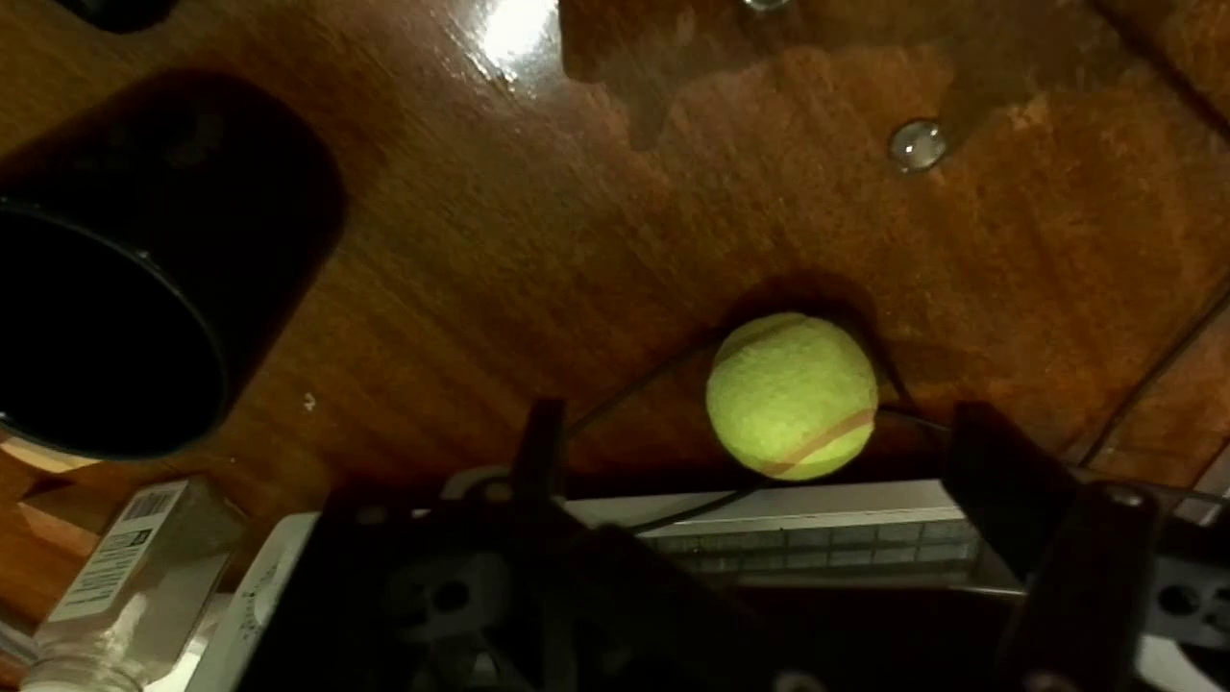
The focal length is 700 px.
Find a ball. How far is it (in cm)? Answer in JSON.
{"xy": [794, 396], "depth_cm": 24.5}
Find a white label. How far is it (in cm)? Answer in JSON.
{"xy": [126, 547], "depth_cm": 31.5}
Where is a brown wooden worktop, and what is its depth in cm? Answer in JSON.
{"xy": [577, 239], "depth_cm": 26.7}
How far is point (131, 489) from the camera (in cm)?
35.6
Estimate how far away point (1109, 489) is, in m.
0.12
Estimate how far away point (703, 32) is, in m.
0.22
